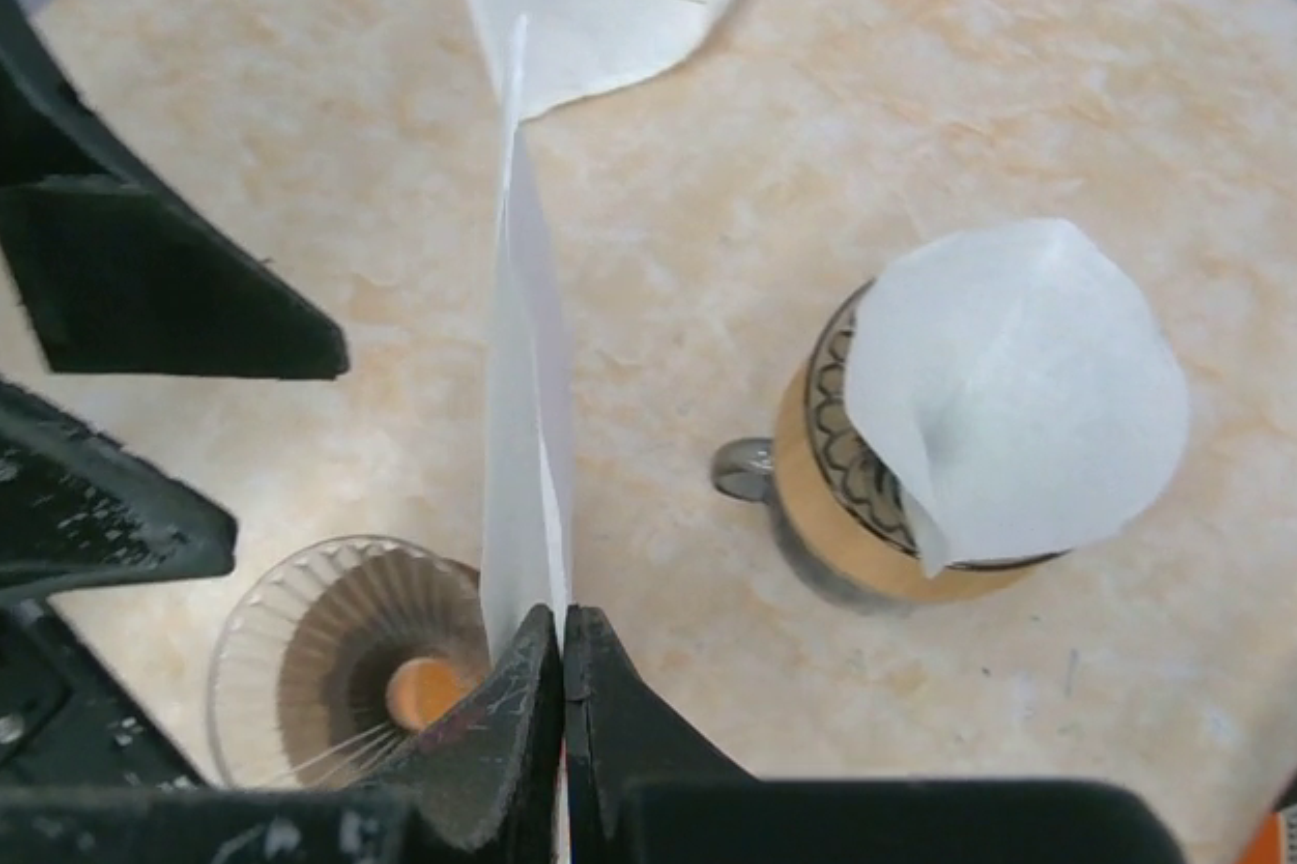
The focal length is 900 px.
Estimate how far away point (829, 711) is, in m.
0.434
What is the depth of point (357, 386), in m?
0.499
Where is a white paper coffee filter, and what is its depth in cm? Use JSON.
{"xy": [1016, 396], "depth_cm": 31.8}
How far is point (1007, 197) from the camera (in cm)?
47.9
